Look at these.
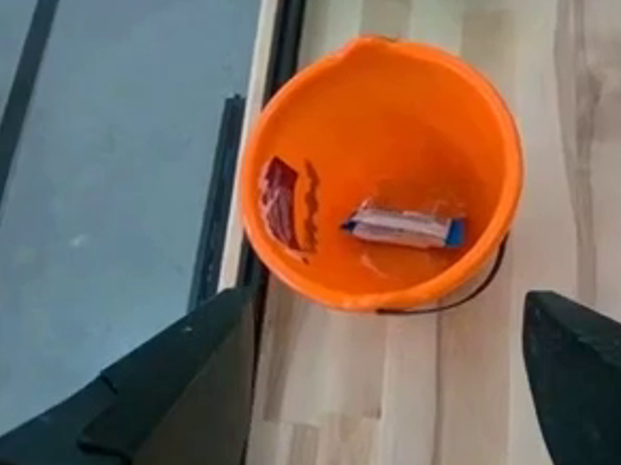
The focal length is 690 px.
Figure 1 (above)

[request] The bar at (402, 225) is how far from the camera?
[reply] About 501 mm.
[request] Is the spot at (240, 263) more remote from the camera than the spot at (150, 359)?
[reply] Yes.
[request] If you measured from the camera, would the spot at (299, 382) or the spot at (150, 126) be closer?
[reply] The spot at (299, 382).
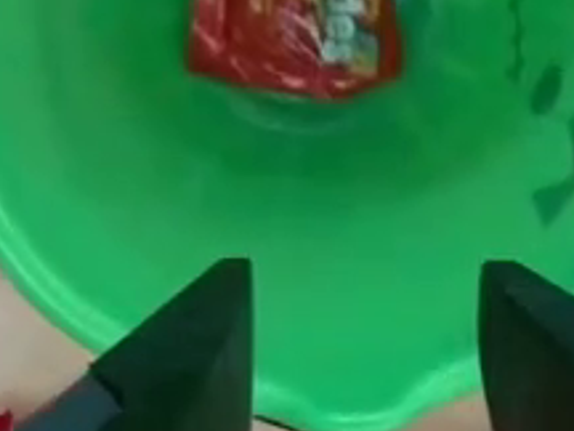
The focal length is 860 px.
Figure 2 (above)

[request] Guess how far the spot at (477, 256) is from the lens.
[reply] About 219 mm.
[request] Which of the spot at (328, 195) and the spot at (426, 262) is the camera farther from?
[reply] The spot at (328, 195).
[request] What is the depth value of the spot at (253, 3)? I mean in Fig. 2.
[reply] About 284 mm.
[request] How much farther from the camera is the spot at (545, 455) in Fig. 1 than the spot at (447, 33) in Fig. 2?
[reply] 167 mm.
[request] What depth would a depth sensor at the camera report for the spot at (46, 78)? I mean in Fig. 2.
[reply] About 215 mm.
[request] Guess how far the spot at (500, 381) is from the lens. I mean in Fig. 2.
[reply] About 98 mm.
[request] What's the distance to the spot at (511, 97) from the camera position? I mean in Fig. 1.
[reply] About 534 mm.
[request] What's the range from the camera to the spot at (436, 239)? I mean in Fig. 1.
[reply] About 494 mm.
